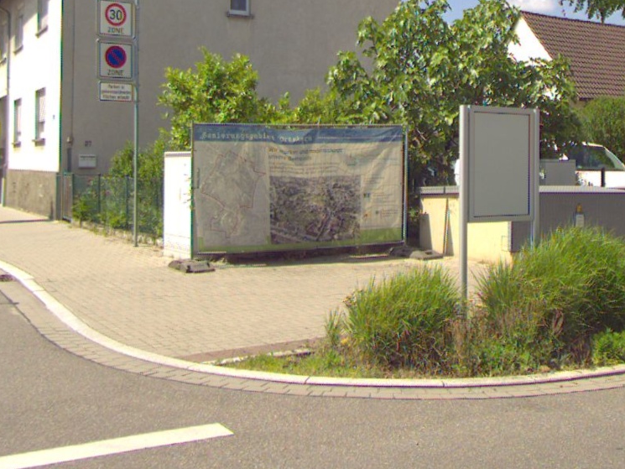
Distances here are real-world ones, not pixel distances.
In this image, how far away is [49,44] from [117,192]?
231 inches

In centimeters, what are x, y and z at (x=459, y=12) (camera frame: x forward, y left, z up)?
(1527, -278, 404)

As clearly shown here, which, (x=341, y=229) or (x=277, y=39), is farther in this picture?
(x=277, y=39)

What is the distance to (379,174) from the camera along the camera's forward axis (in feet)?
41.9

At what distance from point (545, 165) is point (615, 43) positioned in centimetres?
2788

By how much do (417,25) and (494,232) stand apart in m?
5.78

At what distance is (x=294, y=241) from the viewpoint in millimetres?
12318

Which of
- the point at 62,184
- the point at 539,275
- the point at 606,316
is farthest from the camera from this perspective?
the point at 62,184

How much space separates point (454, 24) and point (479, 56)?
120cm

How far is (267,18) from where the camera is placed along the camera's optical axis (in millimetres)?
23131

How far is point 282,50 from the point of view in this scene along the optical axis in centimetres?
2341

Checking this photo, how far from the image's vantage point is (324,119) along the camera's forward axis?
14.8 metres

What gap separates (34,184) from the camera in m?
23.0

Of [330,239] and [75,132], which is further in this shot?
[75,132]

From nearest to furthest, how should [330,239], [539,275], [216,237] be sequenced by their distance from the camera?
1. [539,275]
2. [216,237]
3. [330,239]

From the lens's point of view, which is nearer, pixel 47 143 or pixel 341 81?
pixel 341 81

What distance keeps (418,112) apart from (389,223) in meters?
2.38

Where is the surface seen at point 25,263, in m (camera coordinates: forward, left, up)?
(12.24, 4.18, -0.38)

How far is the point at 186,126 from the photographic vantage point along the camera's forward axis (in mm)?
11435

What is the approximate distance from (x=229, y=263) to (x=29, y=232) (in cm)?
687

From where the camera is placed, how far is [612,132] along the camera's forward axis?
19.3m

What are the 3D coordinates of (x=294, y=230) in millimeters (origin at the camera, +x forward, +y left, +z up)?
(12321, 254, 74)

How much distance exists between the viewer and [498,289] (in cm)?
711
